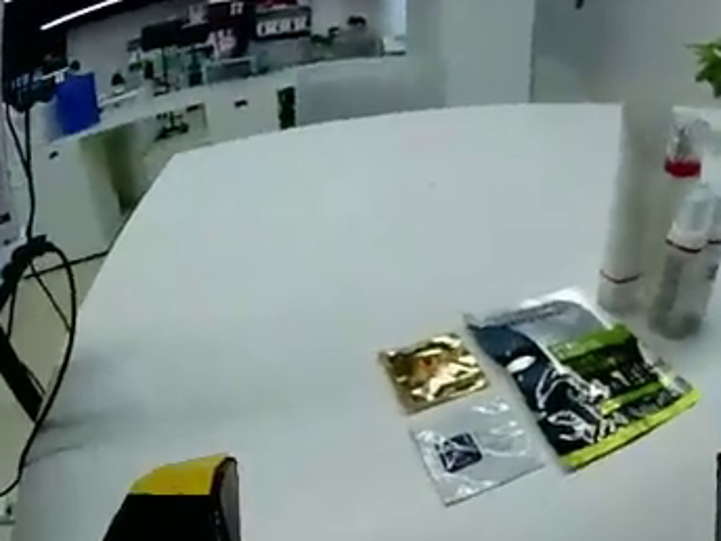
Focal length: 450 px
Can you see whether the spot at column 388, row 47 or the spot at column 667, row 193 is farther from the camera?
The spot at column 388, row 47
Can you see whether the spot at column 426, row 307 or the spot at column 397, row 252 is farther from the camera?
The spot at column 397, row 252
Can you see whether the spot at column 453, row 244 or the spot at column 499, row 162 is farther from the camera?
The spot at column 499, row 162
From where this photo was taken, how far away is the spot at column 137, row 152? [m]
2.840 metres
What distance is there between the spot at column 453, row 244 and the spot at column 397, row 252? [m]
0.061 metres
